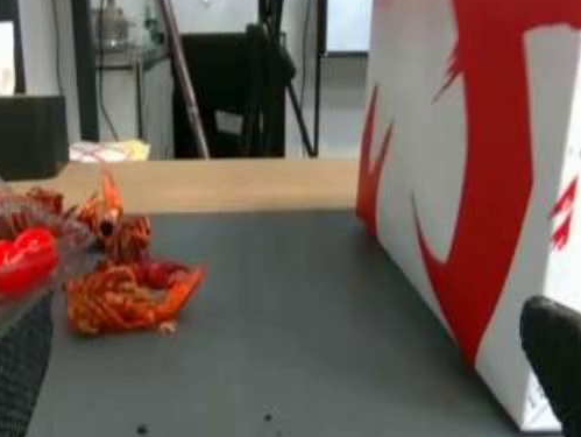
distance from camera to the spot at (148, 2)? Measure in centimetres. Close to 262.7 cm.
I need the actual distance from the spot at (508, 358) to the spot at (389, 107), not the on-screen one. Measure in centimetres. 18.7 cm or so.
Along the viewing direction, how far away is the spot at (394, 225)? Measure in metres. Somewhere near 0.418 m.
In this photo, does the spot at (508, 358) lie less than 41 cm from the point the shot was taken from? Yes.
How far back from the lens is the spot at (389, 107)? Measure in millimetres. About 421 mm.
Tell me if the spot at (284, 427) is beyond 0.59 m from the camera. No.
